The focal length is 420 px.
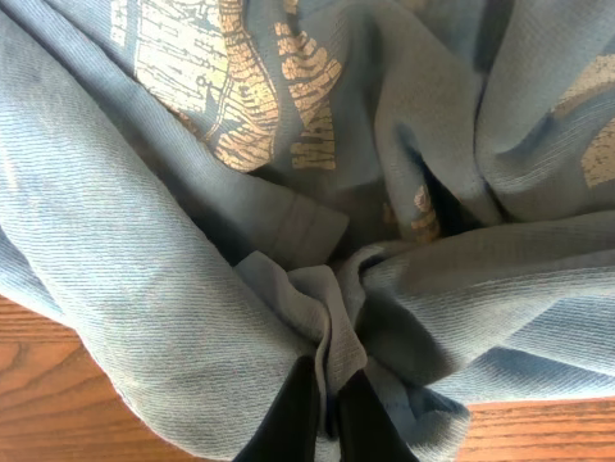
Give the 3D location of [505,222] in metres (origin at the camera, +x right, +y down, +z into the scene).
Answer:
(0.048, -0.002, 0.097)

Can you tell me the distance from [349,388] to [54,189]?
83 millimetres

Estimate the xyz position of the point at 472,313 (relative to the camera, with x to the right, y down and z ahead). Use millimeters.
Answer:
(38, 19, 94)

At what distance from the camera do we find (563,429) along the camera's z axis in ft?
0.460

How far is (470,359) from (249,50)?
92 mm

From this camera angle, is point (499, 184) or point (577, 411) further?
point (577, 411)

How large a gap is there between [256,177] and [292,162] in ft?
0.036

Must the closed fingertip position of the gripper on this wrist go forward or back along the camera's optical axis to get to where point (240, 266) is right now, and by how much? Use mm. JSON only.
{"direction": "forward", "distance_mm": 22}

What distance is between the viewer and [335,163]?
106 millimetres

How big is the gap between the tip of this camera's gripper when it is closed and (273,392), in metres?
0.019

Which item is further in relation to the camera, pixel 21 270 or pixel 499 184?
pixel 21 270

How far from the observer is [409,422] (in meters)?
0.109

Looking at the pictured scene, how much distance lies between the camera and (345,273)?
4.39 inches

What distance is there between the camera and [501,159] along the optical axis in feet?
0.295

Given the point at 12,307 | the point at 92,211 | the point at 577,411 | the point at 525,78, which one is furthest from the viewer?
the point at 12,307

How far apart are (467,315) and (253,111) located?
7.0 cm

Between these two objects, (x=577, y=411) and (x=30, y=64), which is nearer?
(x=30, y=64)

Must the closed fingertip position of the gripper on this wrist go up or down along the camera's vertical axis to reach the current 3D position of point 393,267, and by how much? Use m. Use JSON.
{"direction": "up", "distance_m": 0.025}

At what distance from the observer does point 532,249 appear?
3.53 inches

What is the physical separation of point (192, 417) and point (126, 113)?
0.271 feet

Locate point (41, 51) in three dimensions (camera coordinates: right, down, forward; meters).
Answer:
(-0.064, -0.043, 0.103)

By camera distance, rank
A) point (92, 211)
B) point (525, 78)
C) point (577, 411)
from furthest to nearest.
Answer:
point (577, 411)
point (92, 211)
point (525, 78)

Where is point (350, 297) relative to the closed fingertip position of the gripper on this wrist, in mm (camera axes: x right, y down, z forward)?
(7, -17, 15)

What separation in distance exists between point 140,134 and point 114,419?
0.153 meters

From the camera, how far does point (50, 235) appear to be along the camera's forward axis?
106 mm

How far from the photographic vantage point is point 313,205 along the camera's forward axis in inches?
4.39

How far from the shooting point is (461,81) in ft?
0.283
